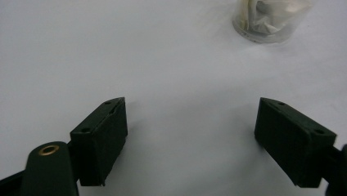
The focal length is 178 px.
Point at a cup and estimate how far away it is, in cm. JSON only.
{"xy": [270, 18], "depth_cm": 13.1}
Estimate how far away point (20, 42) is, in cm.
15.0
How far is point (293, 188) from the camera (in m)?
0.089
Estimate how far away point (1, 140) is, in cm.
10.8
